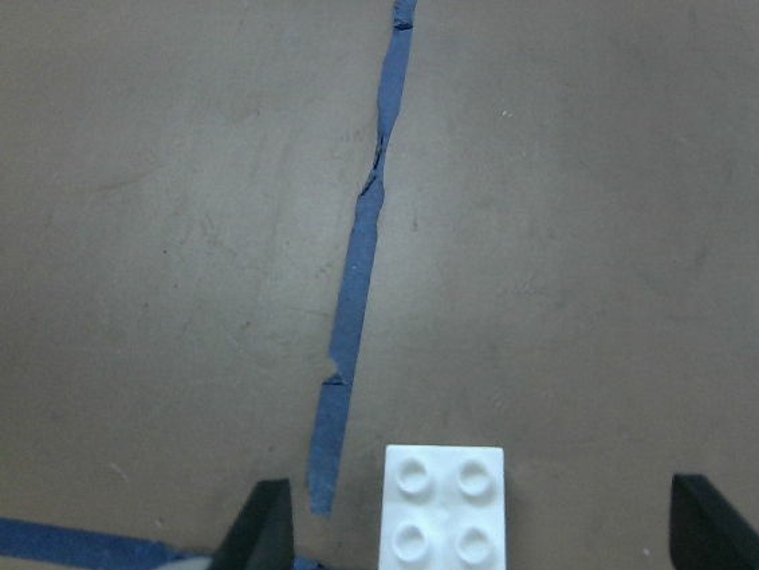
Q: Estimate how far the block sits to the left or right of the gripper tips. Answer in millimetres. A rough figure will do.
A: left 9mm
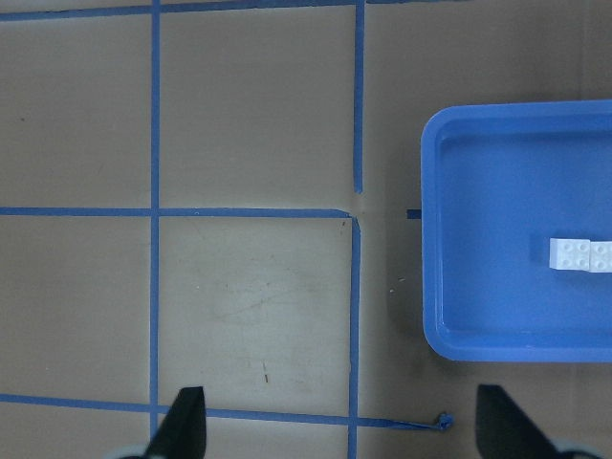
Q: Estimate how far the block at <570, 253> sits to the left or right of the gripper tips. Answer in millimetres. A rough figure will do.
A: right 257mm
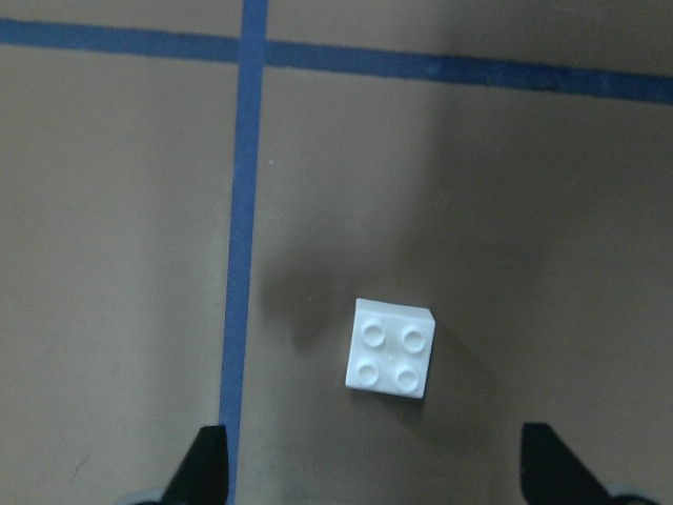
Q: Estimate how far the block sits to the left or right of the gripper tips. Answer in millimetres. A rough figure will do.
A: right 8mm
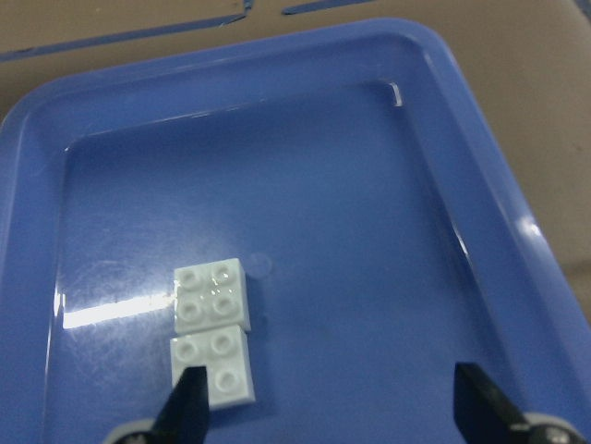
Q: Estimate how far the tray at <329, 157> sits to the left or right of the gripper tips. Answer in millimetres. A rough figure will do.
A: right 7mm
